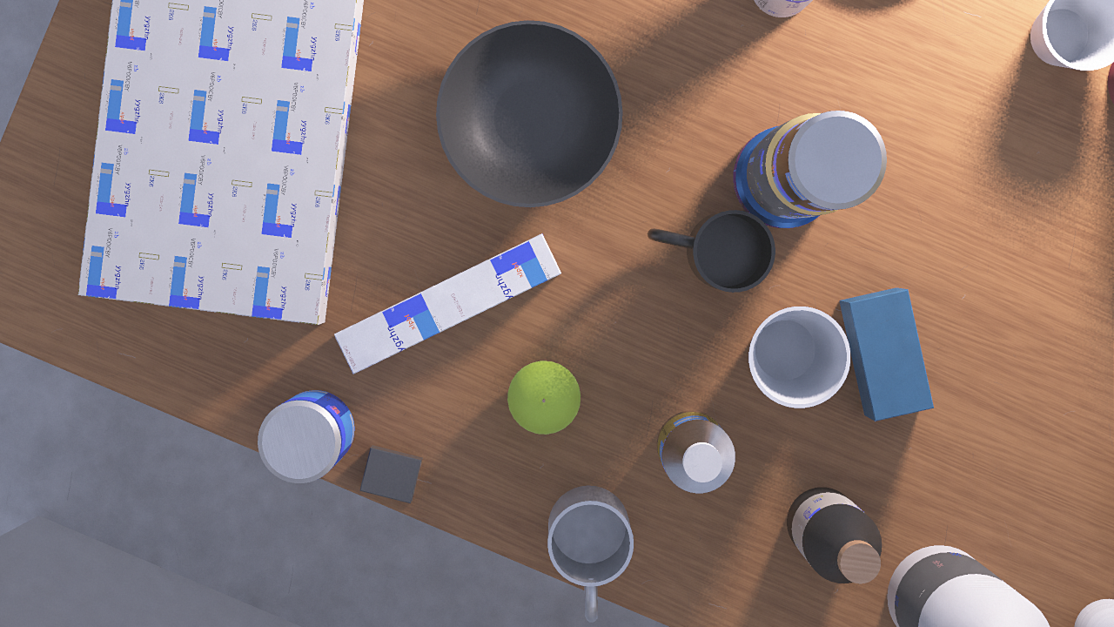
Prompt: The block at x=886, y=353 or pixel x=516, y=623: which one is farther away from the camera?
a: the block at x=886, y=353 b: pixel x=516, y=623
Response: b

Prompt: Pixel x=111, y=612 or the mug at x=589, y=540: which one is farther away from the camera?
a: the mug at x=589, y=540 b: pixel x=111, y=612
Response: b

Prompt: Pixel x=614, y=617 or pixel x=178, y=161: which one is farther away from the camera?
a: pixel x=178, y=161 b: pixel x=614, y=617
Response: b

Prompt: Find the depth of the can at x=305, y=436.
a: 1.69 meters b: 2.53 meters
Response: a

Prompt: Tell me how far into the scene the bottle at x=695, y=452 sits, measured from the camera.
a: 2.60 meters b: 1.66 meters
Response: b

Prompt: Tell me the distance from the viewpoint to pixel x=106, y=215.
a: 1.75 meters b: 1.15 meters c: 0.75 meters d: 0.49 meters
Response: a

